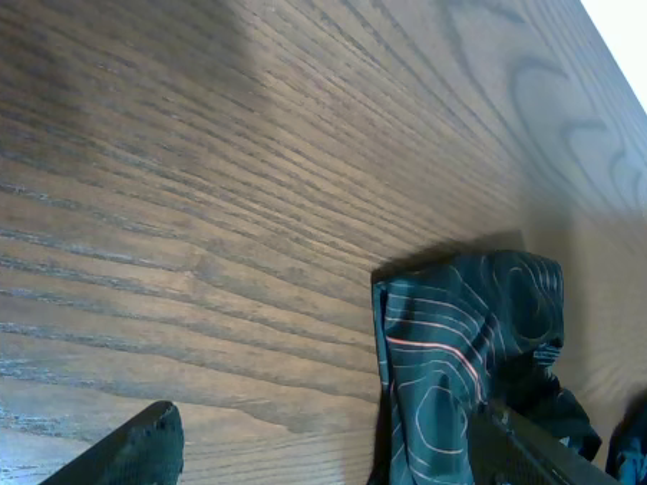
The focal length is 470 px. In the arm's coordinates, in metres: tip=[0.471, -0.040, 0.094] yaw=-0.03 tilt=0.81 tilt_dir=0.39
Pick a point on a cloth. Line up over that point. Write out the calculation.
Cloth: at (468, 313)
Where the gripper would land: (129, 319)
Gap right in the picture ≈ 0.185 m
Gap up in the picture ≈ -0.026 m
Picture right, in the arm's axes = (cos(yaw), sin(yaw)) = (cos(-0.03), sin(-0.03)) = (1.000, -0.030)
Picture up, in the arm's axes = (-sin(yaw), cos(yaw)) = (0.030, 1.000)
Move = gap right × picture right + gap up × picture up = 0.185 × (1.000, -0.030) + (-0.026) × (0.030, 1.000) = (0.184, -0.032) m
New position = tip + move = (0.471, -0.040) + (0.184, -0.032) = (0.655, -0.072) m
Length of the move = √(0.184² + (-0.032)²) = 0.187 m
Lined up before the move (within 0.02 m)? 0.187 ≥ 0.02, so no
